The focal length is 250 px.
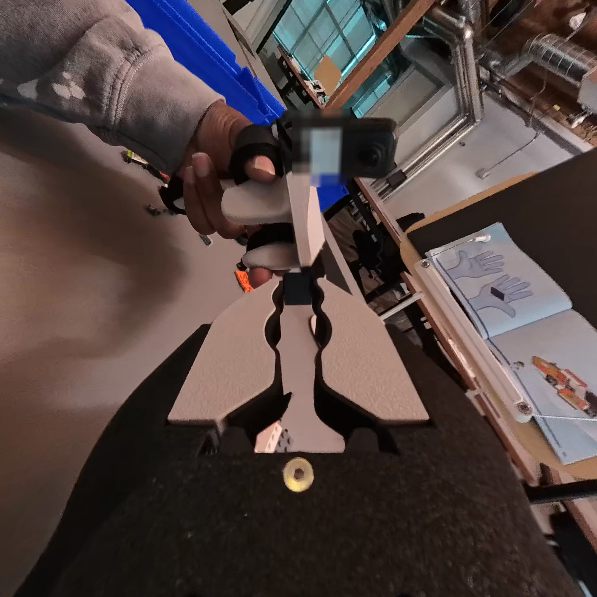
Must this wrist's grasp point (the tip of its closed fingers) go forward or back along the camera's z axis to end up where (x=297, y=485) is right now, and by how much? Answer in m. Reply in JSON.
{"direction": "back", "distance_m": 0.092}

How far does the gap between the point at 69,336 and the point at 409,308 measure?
1736 millimetres

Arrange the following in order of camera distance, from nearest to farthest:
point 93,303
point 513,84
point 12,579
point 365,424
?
point 365,424, point 12,579, point 93,303, point 513,84

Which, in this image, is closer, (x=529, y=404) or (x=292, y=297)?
(x=292, y=297)

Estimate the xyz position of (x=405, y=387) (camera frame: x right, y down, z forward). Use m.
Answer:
(0.030, 0.025, 0.071)

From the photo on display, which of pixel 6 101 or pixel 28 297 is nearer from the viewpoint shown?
pixel 28 297

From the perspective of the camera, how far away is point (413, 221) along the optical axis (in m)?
2.631

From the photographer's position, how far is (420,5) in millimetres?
3219

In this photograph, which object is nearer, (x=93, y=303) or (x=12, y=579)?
(x=12, y=579)

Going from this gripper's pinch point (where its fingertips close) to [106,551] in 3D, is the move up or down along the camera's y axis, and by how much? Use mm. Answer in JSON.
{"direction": "down", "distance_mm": 49}

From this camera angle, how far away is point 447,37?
3342 mm

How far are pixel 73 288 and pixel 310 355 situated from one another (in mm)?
252

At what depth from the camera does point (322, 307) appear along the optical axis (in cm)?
10.5

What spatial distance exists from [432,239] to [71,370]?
0.414 meters

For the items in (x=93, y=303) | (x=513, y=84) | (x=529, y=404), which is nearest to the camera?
(x=93, y=303)

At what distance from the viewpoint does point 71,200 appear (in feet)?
0.683

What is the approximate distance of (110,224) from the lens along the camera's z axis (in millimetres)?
223

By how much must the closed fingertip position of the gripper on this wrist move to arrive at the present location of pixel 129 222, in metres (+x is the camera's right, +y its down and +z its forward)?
(-0.161, -0.064, 0.095)

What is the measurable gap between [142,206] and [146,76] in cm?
11.6

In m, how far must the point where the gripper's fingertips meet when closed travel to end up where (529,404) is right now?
0.291

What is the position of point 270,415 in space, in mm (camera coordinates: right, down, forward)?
(-8, 34, 74)

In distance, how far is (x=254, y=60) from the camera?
3.474ft

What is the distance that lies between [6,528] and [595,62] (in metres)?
4.196

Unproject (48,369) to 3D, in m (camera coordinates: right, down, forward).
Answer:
(-0.144, 0.041, 0.144)

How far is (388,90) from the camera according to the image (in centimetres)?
494.9

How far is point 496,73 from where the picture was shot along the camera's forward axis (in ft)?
10.858

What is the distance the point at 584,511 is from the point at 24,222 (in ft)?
6.604
